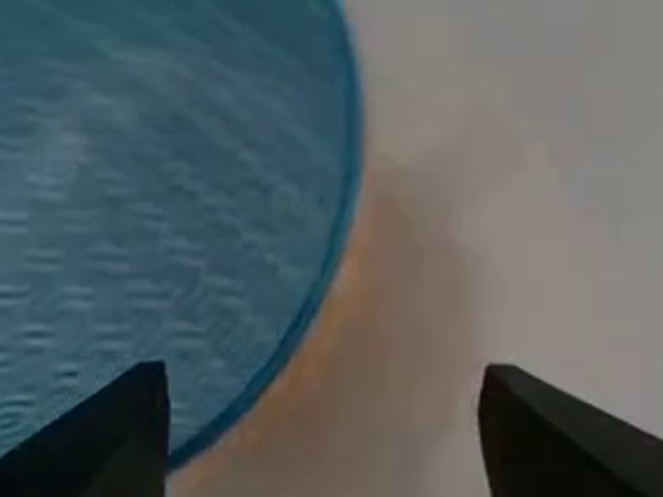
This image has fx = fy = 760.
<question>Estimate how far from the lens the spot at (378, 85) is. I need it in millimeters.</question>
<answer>About 181 mm</answer>
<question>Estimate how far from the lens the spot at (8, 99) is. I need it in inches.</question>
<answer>About 6.5 in</answer>
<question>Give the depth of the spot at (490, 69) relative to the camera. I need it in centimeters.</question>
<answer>About 17.3 cm</answer>
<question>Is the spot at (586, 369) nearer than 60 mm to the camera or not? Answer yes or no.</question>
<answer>No</answer>
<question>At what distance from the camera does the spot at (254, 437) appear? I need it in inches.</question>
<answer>About 6.4 in</answer>
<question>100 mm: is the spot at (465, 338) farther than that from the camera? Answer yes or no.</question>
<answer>Yes</answer>
